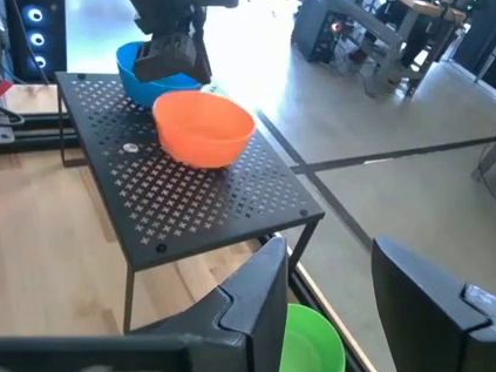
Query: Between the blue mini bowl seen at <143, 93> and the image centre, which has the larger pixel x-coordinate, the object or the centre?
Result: the centre
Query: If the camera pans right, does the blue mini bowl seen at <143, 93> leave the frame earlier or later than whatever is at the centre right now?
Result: earlier
